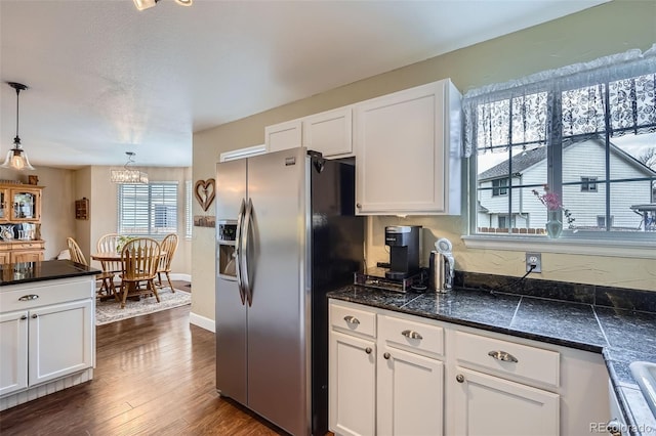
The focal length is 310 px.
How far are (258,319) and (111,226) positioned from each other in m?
6.04

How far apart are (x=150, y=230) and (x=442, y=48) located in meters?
6.52

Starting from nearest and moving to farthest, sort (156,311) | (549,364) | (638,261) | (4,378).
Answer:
(549,364) → (638,261) → (4,378) → (156,311)

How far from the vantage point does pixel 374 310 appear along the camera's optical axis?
65.2 inches

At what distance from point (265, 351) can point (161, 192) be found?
18.8ft

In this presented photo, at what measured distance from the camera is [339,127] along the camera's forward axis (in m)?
2.13

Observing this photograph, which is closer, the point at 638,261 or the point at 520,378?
the point at 520,378

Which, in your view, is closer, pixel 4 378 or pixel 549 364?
pixel 549 364

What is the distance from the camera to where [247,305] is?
2084 millimetres

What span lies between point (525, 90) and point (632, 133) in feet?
1.78

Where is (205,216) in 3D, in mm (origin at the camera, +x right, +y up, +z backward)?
(-1523, 19, -3871)

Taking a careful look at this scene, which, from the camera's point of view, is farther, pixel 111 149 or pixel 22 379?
pixel 111 149

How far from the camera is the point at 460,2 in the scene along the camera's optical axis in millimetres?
1590

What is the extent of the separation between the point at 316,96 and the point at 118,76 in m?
1.53

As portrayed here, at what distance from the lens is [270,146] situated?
2.57 meters

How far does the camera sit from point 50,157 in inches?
216

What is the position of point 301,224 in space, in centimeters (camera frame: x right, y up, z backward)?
(-15, -4, -181)

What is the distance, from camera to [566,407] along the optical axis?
3.84 ft

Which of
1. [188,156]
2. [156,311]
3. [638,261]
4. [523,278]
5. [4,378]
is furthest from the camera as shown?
[188,156]

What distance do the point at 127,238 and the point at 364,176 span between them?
5.08m

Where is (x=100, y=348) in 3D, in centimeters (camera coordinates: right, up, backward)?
(-231, -133, -317)

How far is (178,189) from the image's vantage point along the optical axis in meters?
6.59

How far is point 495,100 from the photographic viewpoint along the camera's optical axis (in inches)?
73.5
